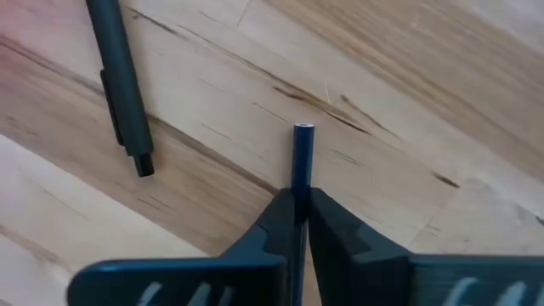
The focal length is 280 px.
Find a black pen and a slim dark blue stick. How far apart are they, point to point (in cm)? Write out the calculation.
Black pen: pixel (119, 81), depth ~ 9.6 cm
Slim dark blue stick: pixel (303, 161), depth ~ 9.8 cm
Difference in the image plane ~ 7.0 cm
Depth difference = 9.8 - 9.6 = 0.2 cm
Straight-line distance = sqrt(difference in the image plane**2 + depth difference**2) = sqrt(7.0**2 + 0.2**2) = 7.0 cm
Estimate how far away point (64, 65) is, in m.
0.100
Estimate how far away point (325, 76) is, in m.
0.092
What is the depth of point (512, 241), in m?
0.101
